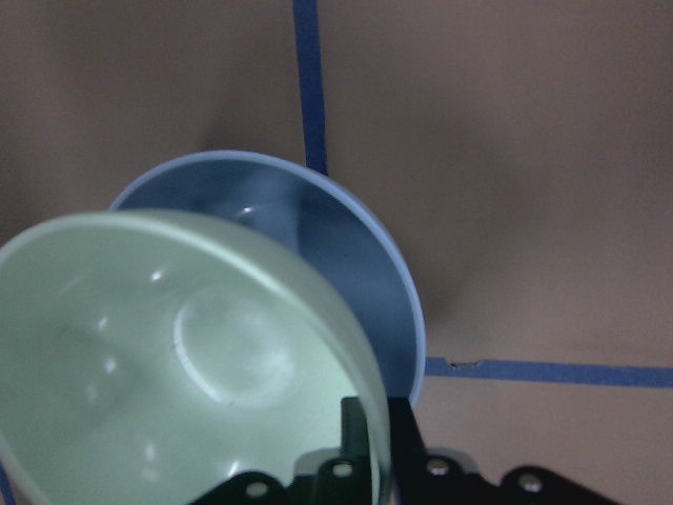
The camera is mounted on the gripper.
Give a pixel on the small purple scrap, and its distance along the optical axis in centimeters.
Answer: I can't spot any small purple scrap.
Where in the image can you see the blue bowl?
Answer: (353, 247)
Guess how far point (21, 266) is from the lens.
Answer: Looking through the camera, point (21, 266) is about 15.1 centimetres away.
